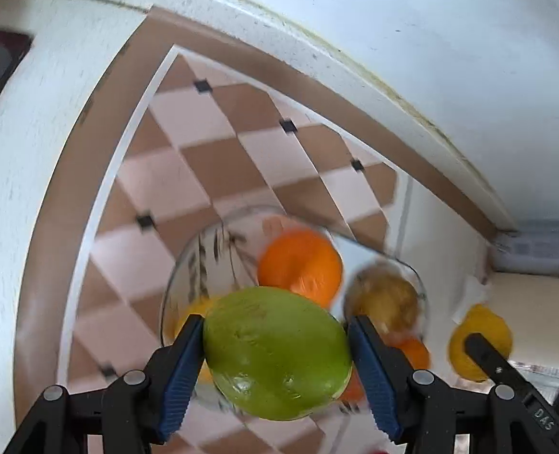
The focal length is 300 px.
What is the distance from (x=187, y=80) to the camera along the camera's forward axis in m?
0.22

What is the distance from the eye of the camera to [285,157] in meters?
0.26

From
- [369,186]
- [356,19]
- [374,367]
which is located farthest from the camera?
[369,186]

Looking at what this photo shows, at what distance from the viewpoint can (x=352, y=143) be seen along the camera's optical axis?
29.6 centimetres

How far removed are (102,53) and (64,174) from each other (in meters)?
0.11

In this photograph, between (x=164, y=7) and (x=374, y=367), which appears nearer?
(x=374, y=367)

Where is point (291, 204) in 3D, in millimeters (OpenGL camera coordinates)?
(11, 20, -260)

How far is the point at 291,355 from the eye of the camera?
0.09 metres

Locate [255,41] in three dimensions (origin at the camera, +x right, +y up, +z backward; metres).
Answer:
(-0.022, 0.172, -0.233)

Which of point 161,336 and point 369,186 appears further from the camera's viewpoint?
point 369,186

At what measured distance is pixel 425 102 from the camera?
268 millimetres

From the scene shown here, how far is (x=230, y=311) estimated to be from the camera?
100 millimetres

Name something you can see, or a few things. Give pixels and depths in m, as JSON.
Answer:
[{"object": "green apple", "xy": [277, 351], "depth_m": 0.088}, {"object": "tablecloth", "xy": [227, 147], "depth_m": 0.233}, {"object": "brownish fruit", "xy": [385, 300], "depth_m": 0.240}]

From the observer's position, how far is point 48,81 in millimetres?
160

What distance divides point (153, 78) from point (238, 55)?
0.267ft

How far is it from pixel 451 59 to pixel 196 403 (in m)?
0.37

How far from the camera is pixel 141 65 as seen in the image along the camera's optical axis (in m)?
0.20

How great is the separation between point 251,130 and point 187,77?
73 millimetres
